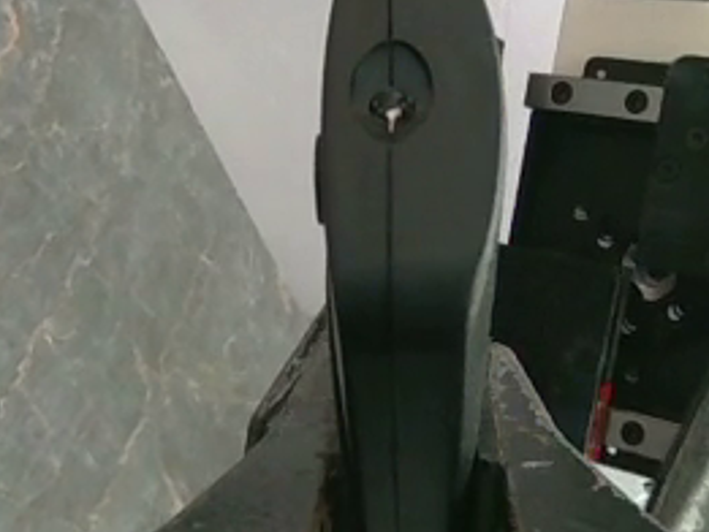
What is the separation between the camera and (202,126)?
0.81 m

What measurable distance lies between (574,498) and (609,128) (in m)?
0.18

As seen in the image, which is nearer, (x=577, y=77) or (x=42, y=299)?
(x=577, y=77)

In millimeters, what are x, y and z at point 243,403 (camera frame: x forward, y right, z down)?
(663, -67, 84)

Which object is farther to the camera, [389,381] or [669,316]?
[669,316]

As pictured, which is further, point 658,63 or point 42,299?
point 42,299

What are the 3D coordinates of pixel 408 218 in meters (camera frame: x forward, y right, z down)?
(0.079, 0.004, -0.004)

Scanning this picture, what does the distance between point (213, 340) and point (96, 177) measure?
0.12 metres

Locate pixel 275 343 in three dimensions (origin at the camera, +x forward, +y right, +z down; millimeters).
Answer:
(747, -53, 53)

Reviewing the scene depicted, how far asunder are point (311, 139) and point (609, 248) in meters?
0.56

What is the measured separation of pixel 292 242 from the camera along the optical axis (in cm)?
83.3

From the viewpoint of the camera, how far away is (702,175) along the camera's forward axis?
236mm

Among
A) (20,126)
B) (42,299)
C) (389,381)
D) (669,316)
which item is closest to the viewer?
(389,381)

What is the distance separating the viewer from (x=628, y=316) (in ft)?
0.84

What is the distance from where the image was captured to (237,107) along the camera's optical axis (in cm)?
80.4

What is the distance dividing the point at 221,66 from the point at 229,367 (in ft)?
0.82

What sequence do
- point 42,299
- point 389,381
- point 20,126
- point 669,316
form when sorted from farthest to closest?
point 20,126 → point 42,299 → point 669,316 → point 389,381

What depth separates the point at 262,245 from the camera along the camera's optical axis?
801 millimetres

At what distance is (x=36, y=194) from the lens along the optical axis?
1.783ft

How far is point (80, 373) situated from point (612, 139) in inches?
12.85

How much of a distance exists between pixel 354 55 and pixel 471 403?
0.104 feet

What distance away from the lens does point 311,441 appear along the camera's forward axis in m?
0.11

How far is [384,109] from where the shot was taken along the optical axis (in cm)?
7.9
